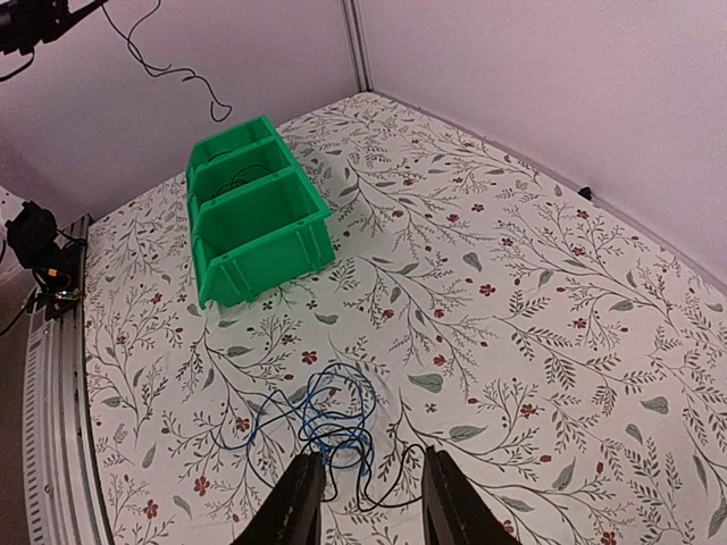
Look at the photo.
> Estimate how far from the lens the spot at pixel (588, 326) is. Answer in millimetres. A rough figure will do. Number only.
347
> Which object, the spot at pixel (148, 130) or the spot at pixel (493, 445), has more distance to the camera?
spot at pixel (148, 130)
> Nearer to camera: the spot at pixel (422, 56), or the spot at pixel (308, 199)?
spot at pixel (308, 199)
> Camera distance of the spot at pixel (436, 376), in millimetres? A rough figure will do. Number only.
345
> At what distance from the camera does the spot at pixel (194, 199) appear, in millimetres? A rough figure will do. Number only.
549
> need distance the spot at pixel (436, 376) to the spot at pixel (148, 130)
Answer in millimetres. A rough figure will do. Number only.
747
